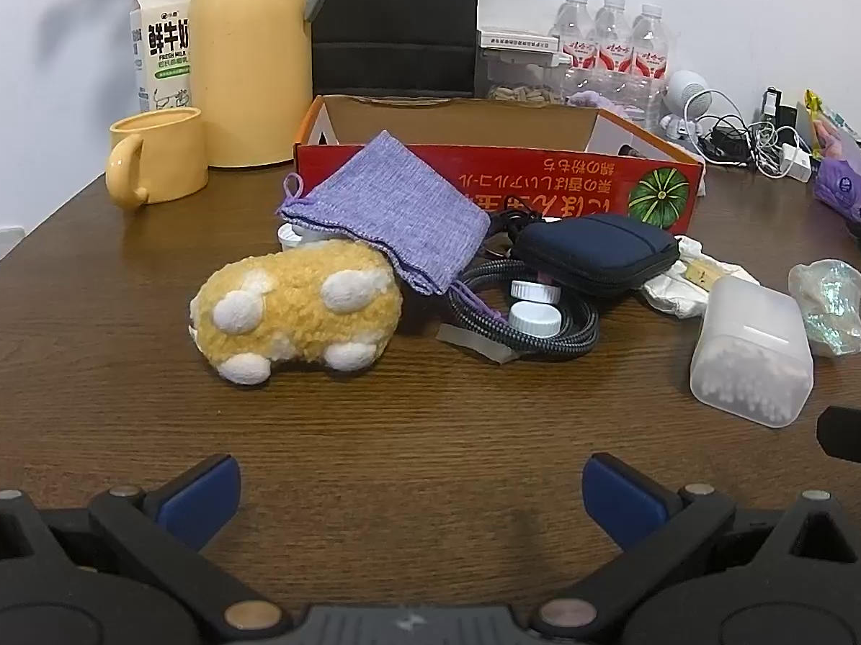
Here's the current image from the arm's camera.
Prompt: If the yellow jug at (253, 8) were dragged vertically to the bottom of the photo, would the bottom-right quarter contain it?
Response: no

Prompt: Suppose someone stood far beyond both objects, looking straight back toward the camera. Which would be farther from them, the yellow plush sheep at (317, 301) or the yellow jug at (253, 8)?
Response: the yellow plush sheep

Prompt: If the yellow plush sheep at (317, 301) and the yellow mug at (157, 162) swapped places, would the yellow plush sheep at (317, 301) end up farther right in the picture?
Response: no

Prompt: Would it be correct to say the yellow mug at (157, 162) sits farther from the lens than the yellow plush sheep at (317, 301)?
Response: yes

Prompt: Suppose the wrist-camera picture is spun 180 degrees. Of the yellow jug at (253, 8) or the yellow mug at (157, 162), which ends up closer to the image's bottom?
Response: the yellow jug

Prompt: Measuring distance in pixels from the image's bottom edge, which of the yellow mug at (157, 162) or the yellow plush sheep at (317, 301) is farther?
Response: the yellow mug

